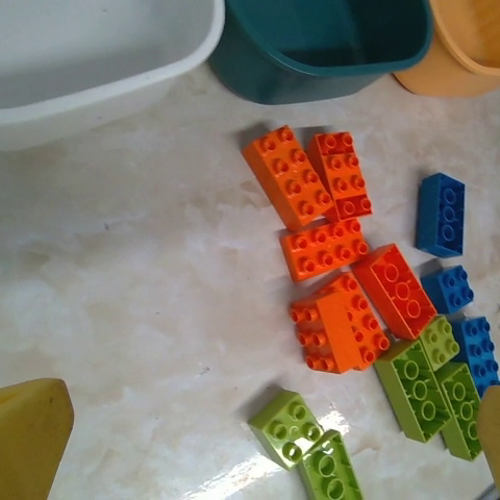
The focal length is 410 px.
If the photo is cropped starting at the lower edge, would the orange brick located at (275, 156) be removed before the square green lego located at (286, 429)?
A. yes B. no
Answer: B
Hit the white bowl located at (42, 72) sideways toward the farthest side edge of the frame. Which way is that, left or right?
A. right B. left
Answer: A
